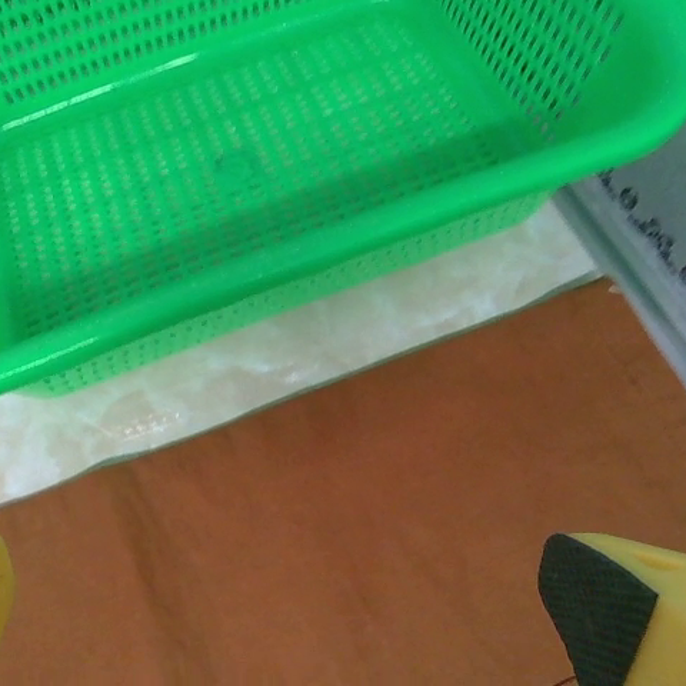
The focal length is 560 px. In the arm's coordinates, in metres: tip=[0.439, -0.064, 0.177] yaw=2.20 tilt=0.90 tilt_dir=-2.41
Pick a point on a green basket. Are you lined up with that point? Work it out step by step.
Green basket: pixel (76, 189)
Spot straight below the gripper: (331, 594)
Offset right in the image ≈ -0.146 m
Offset up in the image ≈ 0.228 m
Image right, in the arm's axes = (cos(yaw), sin(yaw)) = (cos(2.20), sin(2.20)) = (-0.589, 0.808)
Image up, in the arm's axes = (-sin(yaw), cos(yaw)) = (-0.808, -0.589)
Move = offset right · image right + offset up · image up = -0.146 · (-0.589, 0.808) + 0.228 · (-0.808, -0.589) = (-0.098, -0.252) m
Target = tip + move = (0.439, -0.064) + (-0.098, -0.252) = (0.341, -0.316) m
Length of the move = √((-0.098)² + (-0.252)²) = 0.270 m
Lined up (within 0.02 m)? 0.270 ≥ 0.02, so no
